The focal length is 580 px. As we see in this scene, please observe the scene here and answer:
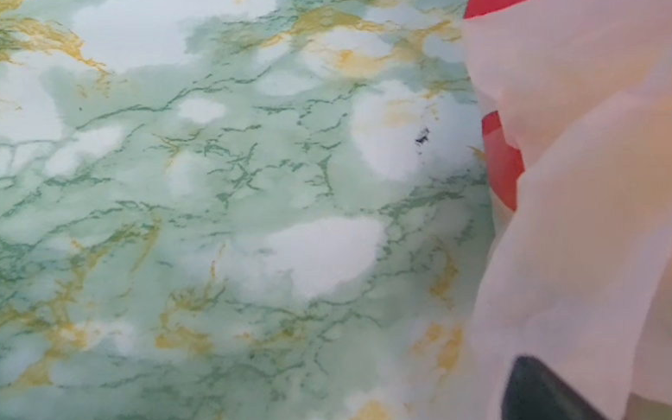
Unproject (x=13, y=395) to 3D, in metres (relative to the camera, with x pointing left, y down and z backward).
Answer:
(0.088, 0.047, -0.161)

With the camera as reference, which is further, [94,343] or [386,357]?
[386,357]

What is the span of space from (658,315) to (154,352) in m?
0.122

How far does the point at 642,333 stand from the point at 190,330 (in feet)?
0.363

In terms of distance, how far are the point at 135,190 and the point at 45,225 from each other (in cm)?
3.1

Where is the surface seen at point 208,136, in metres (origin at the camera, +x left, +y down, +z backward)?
(0.047, -0.025, -0.211)

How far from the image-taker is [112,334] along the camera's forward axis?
0.174 m

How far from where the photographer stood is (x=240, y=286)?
0.624 feet

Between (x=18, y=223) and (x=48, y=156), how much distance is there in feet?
0.081

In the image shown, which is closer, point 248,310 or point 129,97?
point 248,310

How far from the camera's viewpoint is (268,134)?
0.218 m

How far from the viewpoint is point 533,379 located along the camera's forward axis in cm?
10.4

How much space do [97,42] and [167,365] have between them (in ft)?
0.398

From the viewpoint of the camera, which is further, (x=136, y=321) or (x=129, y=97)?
(x=129, y=97)

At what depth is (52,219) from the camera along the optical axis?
0.601 ft

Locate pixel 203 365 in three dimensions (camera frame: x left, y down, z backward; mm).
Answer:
(39, 40, -177)

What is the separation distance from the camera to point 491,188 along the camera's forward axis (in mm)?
220

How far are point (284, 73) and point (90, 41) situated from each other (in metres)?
0.081

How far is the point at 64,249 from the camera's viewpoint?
7.10 inches

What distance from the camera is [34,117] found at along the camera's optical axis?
19.7cm

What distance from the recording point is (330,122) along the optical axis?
0.743 feet
